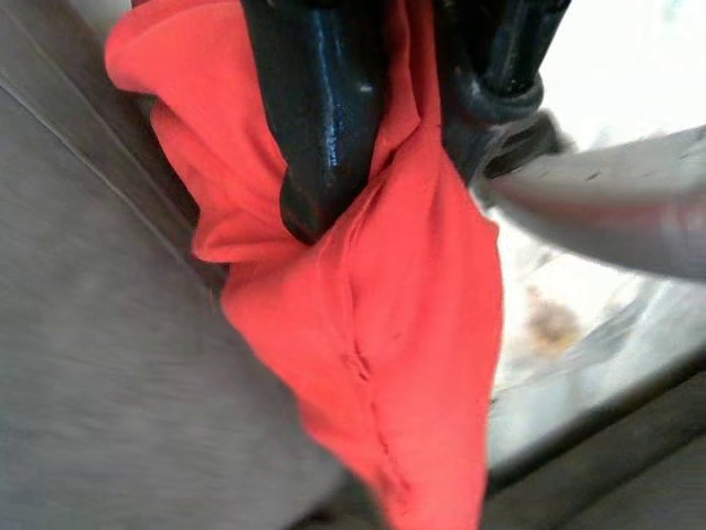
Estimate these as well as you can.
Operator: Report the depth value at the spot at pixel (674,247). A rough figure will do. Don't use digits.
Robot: twenty-six centimetres
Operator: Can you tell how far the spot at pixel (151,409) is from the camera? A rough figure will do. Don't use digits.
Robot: thirty centimetres
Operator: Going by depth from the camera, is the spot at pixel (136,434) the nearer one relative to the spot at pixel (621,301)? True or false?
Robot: true
